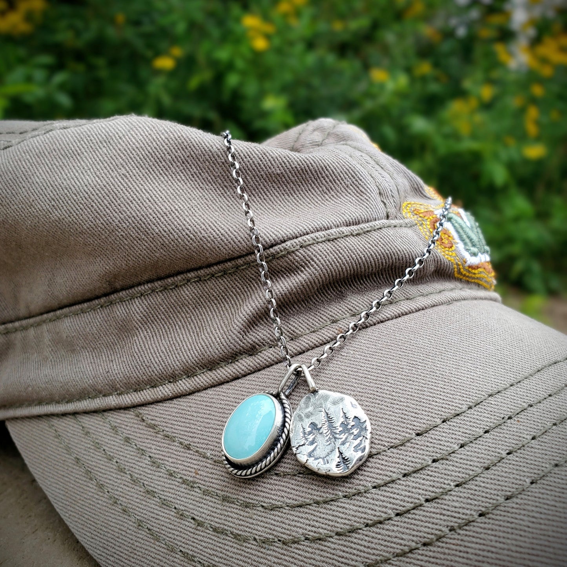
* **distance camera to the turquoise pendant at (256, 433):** 7.5 inches
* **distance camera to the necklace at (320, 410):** 7.5 inches
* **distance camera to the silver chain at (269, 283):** 8.1 inches
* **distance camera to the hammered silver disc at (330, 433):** 7.3 inches
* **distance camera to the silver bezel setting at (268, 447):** 7.4 inches
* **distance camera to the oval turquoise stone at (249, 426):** 7.5 inches
